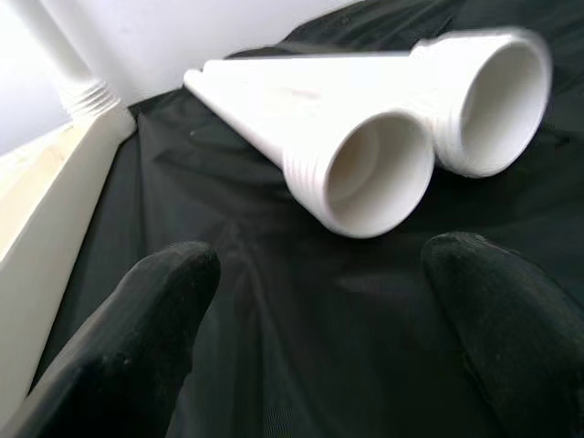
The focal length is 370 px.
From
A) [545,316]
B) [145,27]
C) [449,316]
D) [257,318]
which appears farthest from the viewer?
[145,27]

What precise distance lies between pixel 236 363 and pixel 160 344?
0.063 meters

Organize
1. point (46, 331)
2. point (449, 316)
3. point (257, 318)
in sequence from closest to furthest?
point (449, 316) → point (257, 318) → point (46, 331)

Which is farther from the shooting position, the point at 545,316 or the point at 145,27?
the point at 145,27

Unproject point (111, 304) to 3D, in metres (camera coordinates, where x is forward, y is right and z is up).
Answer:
(0.065, -0.032, -0.016)

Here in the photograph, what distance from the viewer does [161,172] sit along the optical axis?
11.05 inches

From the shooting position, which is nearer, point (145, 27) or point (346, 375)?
point (346, 375)

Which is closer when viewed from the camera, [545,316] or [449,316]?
[545,316]

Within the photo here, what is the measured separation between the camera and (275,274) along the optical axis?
14.8cm

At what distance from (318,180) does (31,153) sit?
1.184ft

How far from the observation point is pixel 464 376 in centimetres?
8.8

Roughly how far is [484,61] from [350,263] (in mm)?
81

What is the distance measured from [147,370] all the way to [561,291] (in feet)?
0.247

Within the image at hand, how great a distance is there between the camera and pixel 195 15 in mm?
460

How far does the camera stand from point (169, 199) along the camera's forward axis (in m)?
0.241

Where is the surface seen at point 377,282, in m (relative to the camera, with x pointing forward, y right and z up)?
(0.127, 0.030, -0.024)

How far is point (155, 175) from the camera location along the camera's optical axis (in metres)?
0.280

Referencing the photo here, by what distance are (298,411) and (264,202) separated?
0.111m

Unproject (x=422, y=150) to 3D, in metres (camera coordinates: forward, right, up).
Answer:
(0.123, 0.044, 0.021)

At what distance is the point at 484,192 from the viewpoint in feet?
0.474

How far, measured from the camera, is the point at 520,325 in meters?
0.065

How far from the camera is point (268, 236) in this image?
0.168m

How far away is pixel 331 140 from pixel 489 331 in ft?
0.214
